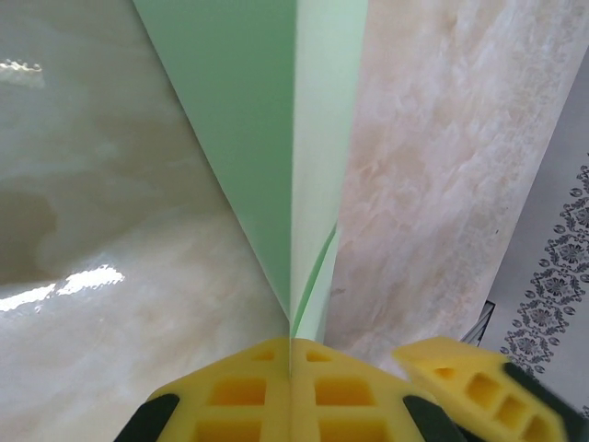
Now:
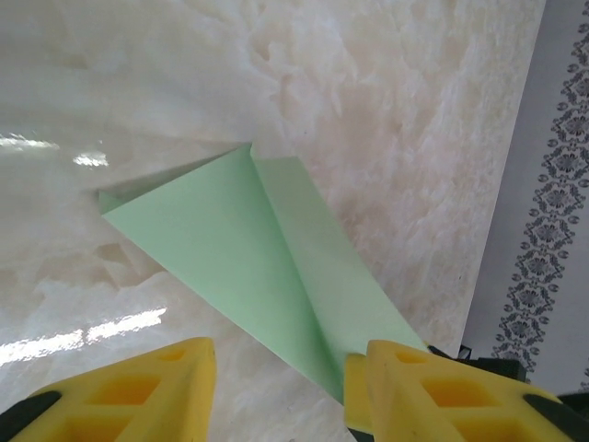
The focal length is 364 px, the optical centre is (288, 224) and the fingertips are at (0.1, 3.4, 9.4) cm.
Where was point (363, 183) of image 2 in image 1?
[391, 113]
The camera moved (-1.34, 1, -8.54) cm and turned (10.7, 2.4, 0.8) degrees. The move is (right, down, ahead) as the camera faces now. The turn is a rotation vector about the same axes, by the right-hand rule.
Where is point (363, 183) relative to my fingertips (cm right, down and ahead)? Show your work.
In image 1: (391, 113)
Lens distortion: small
Corrected for the turn = (391, 113) rotated by (-10.7, -2.4, -0.8) degrees = (370, 184)
Disparity in x = 370 - 363 = 7 px, too small to triangulate
Depth ≈ 27.1 cm
Right of the camera = (x - centre x) · depth / focal length = (363 - 288) · 27.1 / 364 = 5.6 cm
Down from the camera = (y - centre y) · depth / focal length = (183 - 224) · 27.1 / 364 = -3.1 cm
From the fingertips = (right, down, depth) - fingertips = (5.6, -3.1, 27.1) - (0.1, 3.4, 9.4) = (5.5, -6.5, 17.7) cm
Between the fingers? no
